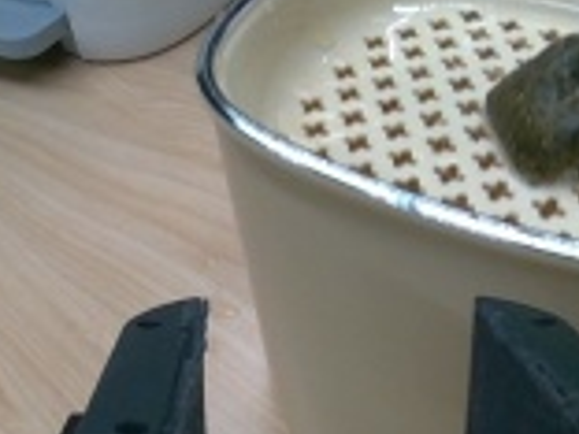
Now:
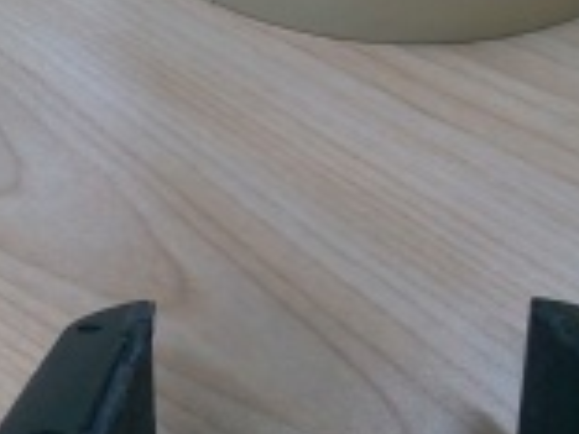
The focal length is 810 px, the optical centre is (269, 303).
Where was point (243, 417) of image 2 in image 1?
out of view
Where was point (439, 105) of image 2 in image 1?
out of view
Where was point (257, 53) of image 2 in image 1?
out of view
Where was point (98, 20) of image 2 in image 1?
out of view
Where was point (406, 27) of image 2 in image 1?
out of view
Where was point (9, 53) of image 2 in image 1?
out of view
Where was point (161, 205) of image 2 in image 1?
out of view
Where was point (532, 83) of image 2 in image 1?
out of view
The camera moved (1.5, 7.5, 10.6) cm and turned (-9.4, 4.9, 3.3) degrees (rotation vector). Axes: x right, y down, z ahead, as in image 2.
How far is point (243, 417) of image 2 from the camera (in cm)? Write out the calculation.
In image 1: out of view, so can't triangulate
Estimated depth ≈ 11.3 cm
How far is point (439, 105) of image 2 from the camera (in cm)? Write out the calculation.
In image 1: out of view, so can't triangulate
Estimated depth ≈ 14.4 cm
